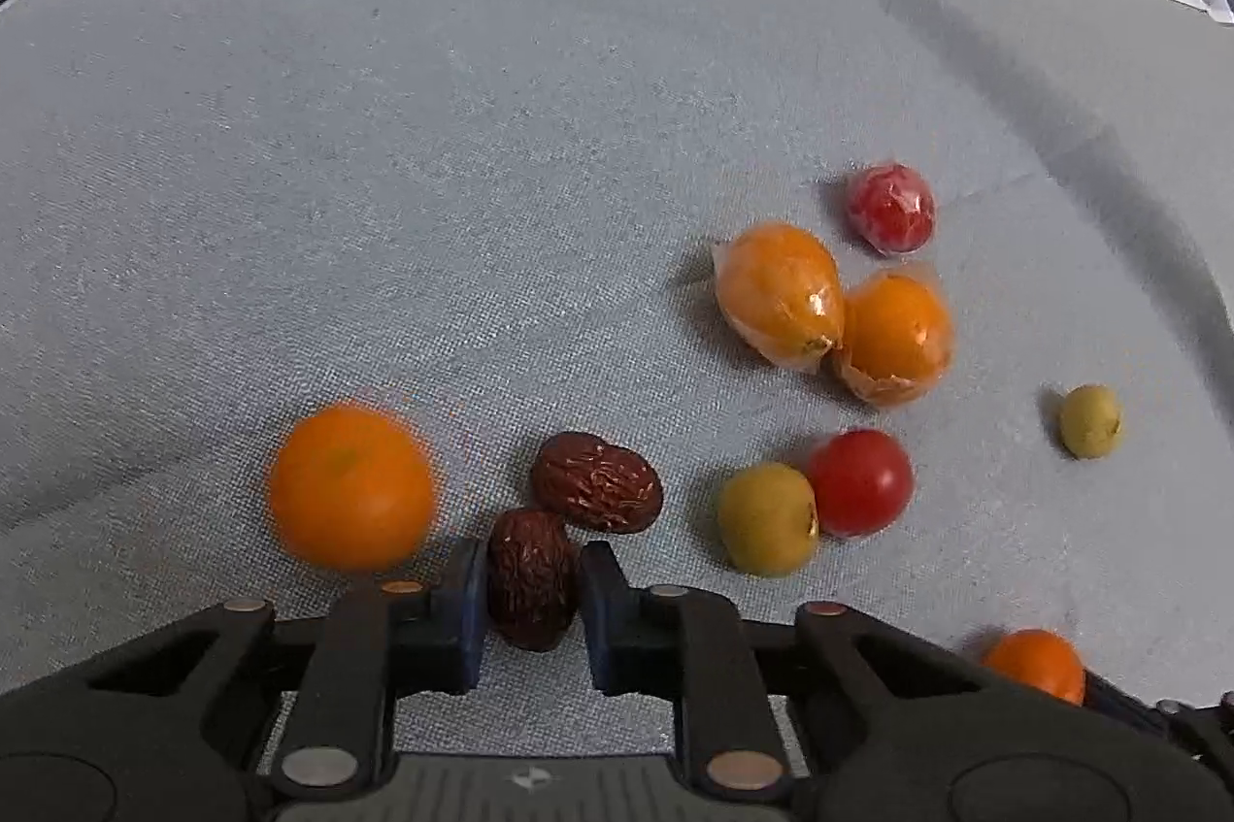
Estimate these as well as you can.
Comparing how far the wrinkled red date and the grey cloth are from the camera, the farther is the grey cloth.
From the image, the width of the loose orange is estimated at 1.4 in.
The real-world distance between the grey cloth seen at x=363, y=218 and the loose orange seen at x=352, y=489 is approximately 3.3 in.
